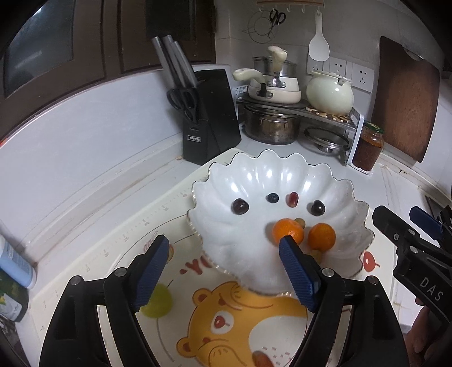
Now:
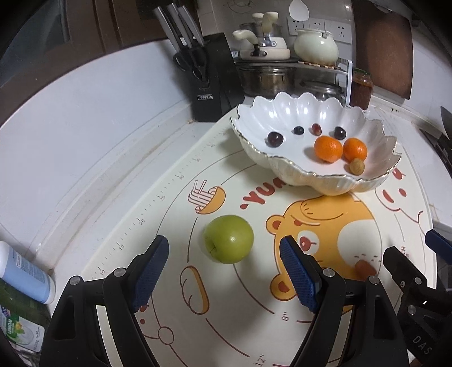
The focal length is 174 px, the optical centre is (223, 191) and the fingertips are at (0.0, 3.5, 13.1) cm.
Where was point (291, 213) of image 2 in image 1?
[220, 291]
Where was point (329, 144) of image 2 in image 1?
[286, 233]
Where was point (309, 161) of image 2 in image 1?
[264, 241]
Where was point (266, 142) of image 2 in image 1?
[231, 208]
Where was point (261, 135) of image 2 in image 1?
[228, 199]
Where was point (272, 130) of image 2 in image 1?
[243, 194]
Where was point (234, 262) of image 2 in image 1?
[156, 317]
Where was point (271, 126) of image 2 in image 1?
[245, 189]
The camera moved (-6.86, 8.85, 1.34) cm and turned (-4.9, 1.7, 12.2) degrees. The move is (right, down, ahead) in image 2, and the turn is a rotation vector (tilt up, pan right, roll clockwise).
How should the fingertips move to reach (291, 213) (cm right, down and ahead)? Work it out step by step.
In image 1: (220, 291)
Lens distortion: too large to triangulate
Depth by eye ≈ 20.4 cm
Right of the camera ≈ 8.4 cm
Down from the camera ≈ 2.7 cm
Offset = (right, down, depth) − fingertips = (8.4, 2.7, 20.4) − (0.0, 3.5, 13.1) = (8.4, -0.8, 7.3) cm
Would the fingertips close on that exact spot? no
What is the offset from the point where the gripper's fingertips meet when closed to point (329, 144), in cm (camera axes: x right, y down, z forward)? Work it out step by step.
In image 1: (286, 233)
Lens distortion: too large to triangulate
Depth by eye ≈ 21.6 cm
Right of the camera ≈ 15.6 cm
Down from the camera ≈ -7.0 cm
Offset = (right, down, depth) − fingertips = (15.6, -7.0, 21.6) − (0.0, 3.5, 13.1) = (15.6, -10.5, 8.5) cm
Would the fingertips close on that exact spot? no
